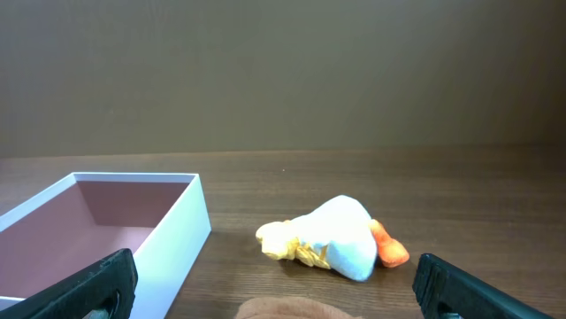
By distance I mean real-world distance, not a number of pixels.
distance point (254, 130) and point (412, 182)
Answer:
about 32.9 cm
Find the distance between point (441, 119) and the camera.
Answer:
about 57.6 cm
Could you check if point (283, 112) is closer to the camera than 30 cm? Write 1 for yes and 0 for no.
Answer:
0
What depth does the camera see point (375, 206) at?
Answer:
about 42.9 cm
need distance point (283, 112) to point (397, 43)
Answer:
about 24.9 cm
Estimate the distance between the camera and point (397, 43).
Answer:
about 51.8 cm
